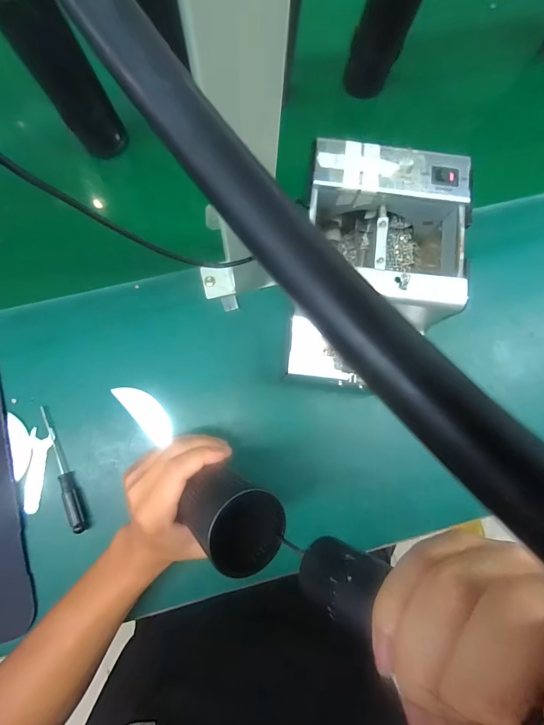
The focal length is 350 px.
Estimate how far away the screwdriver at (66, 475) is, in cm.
35.3
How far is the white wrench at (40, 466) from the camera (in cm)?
36.1
